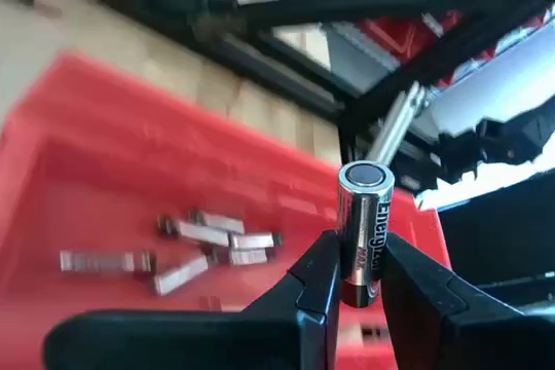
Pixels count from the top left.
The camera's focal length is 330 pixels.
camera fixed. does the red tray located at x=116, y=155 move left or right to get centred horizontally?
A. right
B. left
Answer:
A.
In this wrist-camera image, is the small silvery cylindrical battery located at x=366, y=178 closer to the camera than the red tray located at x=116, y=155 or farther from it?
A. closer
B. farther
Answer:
A.
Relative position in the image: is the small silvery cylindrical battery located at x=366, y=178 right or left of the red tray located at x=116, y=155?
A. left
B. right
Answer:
B.
